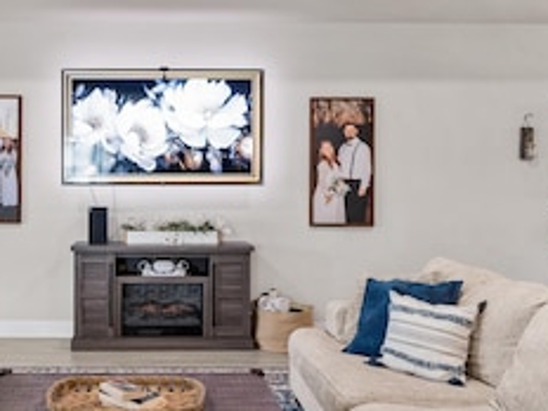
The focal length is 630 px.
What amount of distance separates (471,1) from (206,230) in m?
2.54

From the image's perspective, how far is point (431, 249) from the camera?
5.50m

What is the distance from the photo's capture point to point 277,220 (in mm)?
5247

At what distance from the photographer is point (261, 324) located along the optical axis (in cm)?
491

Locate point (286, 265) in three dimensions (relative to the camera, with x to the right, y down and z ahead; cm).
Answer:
(6, 48, 527)

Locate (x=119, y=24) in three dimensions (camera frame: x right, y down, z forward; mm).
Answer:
(-1259, -1451, 4874)

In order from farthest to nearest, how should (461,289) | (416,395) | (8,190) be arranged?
(8,190), (461,289), (416,395)

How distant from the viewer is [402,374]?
2.85 meters

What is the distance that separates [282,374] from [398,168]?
2.03 m

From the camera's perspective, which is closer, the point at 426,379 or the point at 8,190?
the point at 426,379

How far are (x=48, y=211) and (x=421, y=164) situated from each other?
121 inches

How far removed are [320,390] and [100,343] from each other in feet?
7.70

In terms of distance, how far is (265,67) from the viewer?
516 centimetres

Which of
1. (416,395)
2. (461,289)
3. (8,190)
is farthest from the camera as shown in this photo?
(8,190)

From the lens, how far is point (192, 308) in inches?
193

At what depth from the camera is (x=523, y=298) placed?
2.81 metres

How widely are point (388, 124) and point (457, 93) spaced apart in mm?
610

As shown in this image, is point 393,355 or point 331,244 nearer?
point 393,355

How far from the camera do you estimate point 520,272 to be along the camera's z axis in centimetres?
562

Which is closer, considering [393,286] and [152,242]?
[393,286]

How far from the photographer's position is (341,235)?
5.35 meters

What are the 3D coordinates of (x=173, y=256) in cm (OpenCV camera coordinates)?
(-80, 39, 481)

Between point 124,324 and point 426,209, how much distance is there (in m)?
2.62
